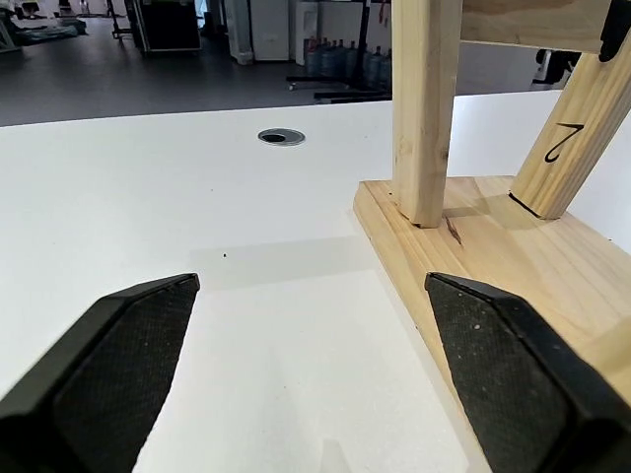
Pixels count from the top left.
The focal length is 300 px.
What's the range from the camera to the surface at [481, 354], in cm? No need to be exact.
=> The surface at [481, 354] sits about 7 centimetres away.
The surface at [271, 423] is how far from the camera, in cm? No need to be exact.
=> Somewhere near 13 centimetres.
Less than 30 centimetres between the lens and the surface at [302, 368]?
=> Yes.
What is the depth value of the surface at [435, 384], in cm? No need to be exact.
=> Estimated at 15 centimetres.
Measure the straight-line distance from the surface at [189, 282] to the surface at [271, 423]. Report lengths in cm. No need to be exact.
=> Estimated: 8 centimetres.
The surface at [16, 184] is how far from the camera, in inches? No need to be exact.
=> Close to 11 inches.
